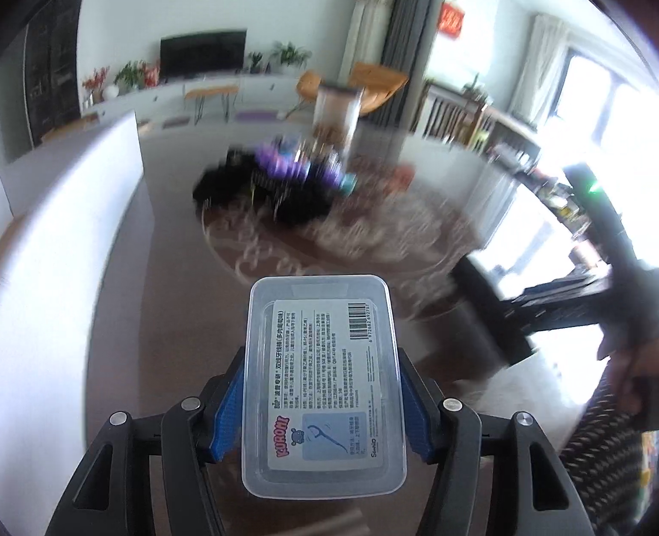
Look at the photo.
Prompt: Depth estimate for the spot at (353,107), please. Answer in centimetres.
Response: Approx. 43.5 cm.

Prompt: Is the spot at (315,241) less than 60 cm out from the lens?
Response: Yep.

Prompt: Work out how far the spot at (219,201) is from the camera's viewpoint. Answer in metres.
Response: Approx. 0.277 m.

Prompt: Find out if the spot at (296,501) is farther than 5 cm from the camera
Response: Yep.

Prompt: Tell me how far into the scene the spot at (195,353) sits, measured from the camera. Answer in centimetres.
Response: Approx. 15.7 cm.

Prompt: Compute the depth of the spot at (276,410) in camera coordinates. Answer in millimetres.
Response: Approx. 81 mm.

